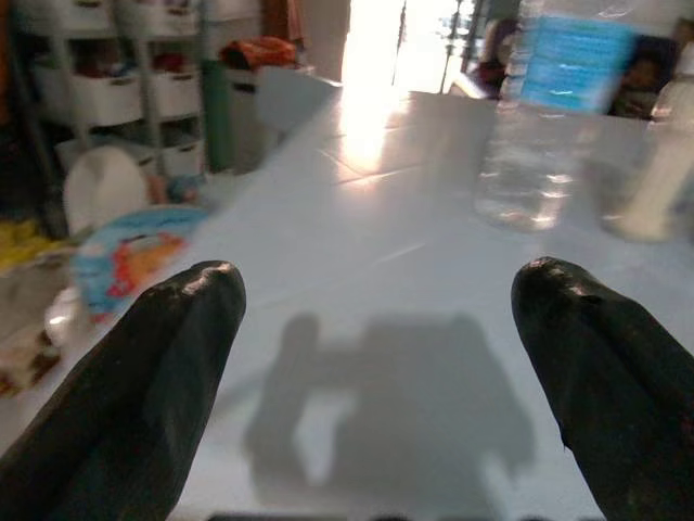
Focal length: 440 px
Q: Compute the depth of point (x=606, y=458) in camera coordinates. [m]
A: 0.071 meters
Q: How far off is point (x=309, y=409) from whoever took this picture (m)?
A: 0.182 meters
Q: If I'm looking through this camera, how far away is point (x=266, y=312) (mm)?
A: 229 millimeters
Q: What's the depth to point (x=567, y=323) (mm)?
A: 81 millimeters
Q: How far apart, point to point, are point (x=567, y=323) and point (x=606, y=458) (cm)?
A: 2.3 centimeters
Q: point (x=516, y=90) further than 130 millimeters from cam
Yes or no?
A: Yes
